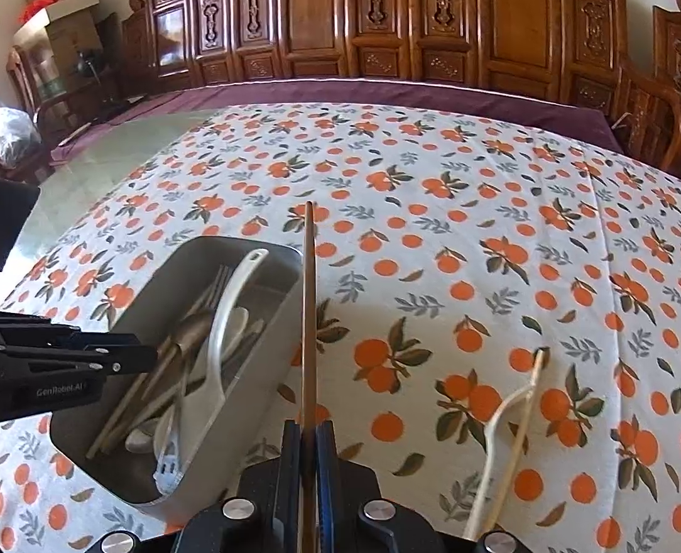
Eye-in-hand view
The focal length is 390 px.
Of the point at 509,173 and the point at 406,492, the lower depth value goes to the point at 406,492.
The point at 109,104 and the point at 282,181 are 161.8 cm apart.
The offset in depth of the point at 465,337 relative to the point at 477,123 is -29.7 cm.
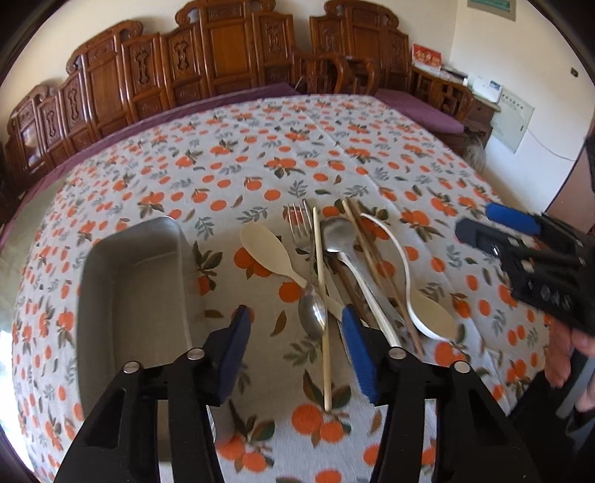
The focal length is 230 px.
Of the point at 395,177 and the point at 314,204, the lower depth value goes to the point at 314,204.
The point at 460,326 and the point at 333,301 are 14.2 cm apart.
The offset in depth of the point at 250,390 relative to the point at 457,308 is -4.0 cm.
